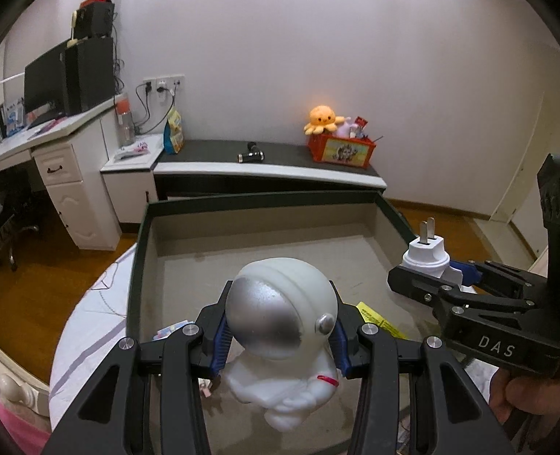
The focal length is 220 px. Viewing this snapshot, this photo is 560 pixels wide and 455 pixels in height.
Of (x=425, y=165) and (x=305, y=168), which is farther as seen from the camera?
(x=425, y=165)

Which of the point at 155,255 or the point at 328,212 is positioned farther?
the point at 328,212

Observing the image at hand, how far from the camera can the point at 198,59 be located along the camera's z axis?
0.857 meters

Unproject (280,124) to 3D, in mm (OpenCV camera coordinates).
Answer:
(4, -584, 1184)

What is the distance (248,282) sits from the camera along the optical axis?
8.2 cm

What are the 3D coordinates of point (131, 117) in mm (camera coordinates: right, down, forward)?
(-820, -612, 926)

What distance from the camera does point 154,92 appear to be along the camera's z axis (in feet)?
3.005

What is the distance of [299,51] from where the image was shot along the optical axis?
89.1 cm

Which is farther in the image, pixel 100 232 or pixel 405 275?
pixel 100 232

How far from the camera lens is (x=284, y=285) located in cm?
7.7

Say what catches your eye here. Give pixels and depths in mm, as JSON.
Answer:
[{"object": "glossy white silver-visored astronaut figurine", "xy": [283, 328], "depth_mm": 72}]

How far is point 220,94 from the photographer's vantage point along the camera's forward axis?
101.8 cm

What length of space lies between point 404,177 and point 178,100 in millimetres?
1640

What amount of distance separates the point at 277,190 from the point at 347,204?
79.0 cm

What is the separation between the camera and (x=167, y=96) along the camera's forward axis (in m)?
0.949

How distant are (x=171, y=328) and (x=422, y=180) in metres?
1.942

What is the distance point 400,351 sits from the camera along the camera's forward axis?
0.063m

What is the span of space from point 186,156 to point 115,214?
20.89 inches
